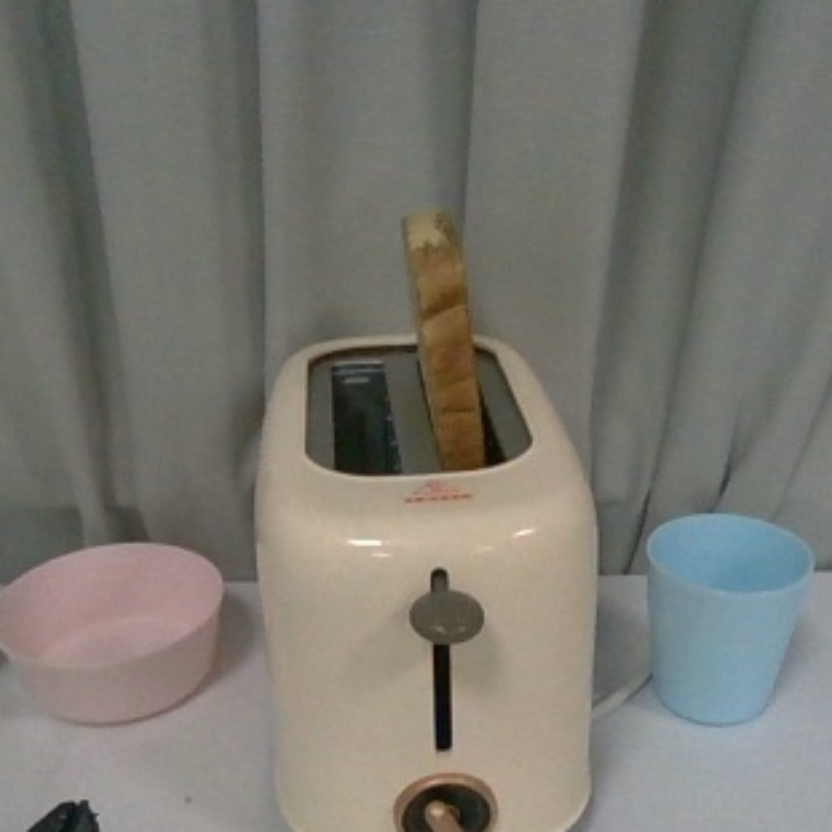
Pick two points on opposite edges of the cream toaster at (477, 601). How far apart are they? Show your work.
True size ≈ 12.2 cm
Edge pixels: (263, 601), (595, 601)
Apparent size = 595 - 263 = 332 px
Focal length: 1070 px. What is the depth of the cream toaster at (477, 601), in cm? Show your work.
Depth = focal length * true size / apparent size = 1070 * 12.2 / 332 = 39.3 cm
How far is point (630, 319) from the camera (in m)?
0.54
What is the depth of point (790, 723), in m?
0.52
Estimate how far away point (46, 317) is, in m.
0.52
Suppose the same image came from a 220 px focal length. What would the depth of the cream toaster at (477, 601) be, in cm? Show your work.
Depth = focal length * true size / apparent size = 220 * 12.2 / 332 = 8.1 cm
